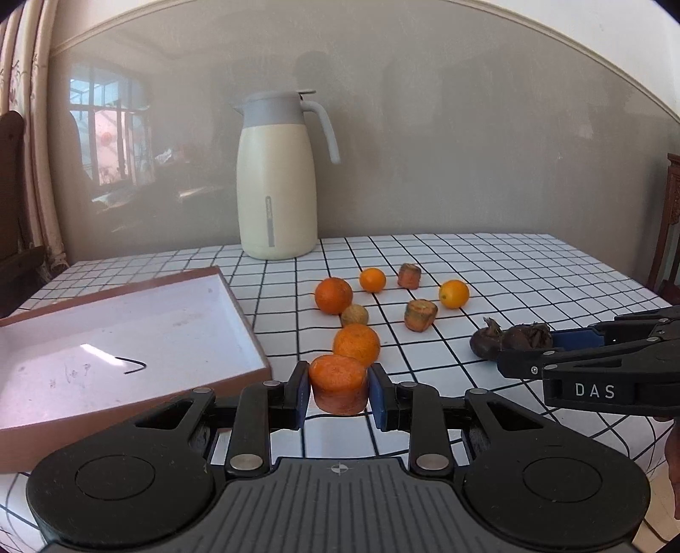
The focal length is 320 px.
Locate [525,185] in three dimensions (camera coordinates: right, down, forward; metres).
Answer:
(0.443, -0.259, 0.638)

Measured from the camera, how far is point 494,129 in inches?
22.67

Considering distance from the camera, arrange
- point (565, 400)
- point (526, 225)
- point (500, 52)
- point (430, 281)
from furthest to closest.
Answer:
point (526, 225) → point (500, 52) → point (430, 281) → point (565, 400)

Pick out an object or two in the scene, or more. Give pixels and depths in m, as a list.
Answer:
- open brown box (128, 336): 0.296 m
- orange carrot chunk (338, 383): 0.133 m
- table (531, 264): 0.490 m
- small brown fruit (354, 315): 0.309 m
- cream thermos jug (276, 187): 0.454 m

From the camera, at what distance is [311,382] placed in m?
0.139

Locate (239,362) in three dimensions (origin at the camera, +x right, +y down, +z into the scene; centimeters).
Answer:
(-9.0, 6.1, 27.2)

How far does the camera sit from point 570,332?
0.185 meters

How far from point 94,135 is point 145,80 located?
0.163m

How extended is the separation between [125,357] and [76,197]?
0.543 meters

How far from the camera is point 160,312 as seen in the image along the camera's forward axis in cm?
34.1

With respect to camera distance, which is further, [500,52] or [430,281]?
[500,52]

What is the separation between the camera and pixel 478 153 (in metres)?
0.596

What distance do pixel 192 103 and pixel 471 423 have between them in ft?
2.170

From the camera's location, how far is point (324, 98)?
1.714ft

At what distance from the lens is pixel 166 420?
0.253ft

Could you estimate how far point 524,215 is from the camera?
0.669 metres

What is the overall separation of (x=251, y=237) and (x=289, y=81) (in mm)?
314

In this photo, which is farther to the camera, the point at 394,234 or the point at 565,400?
the point at 394,234
